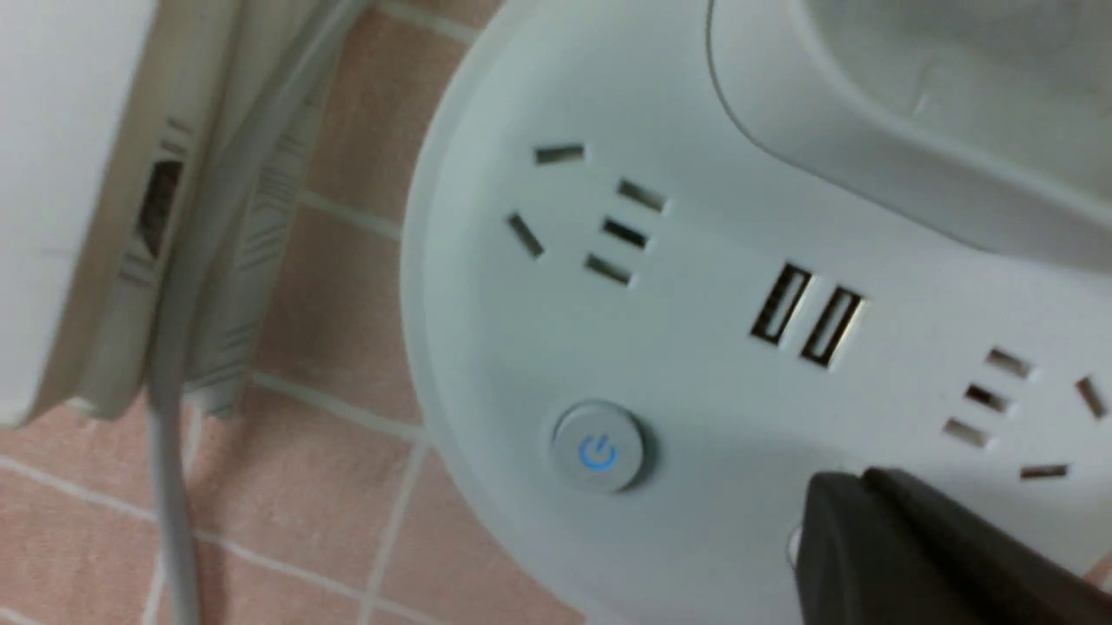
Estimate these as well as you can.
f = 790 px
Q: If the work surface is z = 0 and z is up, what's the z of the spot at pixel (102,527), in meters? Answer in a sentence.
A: Its height is 0.00 metres.
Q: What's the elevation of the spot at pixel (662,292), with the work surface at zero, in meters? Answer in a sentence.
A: Its height is 0.03 metres.
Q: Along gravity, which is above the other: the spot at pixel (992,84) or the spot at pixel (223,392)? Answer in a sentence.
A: It's the spot at pixel (992,84).
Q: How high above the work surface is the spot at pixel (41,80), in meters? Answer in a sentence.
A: It's 0.04 metres up.
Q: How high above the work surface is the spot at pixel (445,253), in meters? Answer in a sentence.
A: It's 0.03 metres up.
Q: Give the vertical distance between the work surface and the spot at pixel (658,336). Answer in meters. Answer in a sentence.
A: It's 0.03 metres up.
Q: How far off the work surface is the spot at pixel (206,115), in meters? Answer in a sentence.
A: It's 0.02 metres up.
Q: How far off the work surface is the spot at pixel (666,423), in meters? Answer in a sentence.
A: It's 0.03 metres up.
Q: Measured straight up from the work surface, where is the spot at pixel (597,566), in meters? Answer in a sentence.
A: Its height is 0.03 metres.
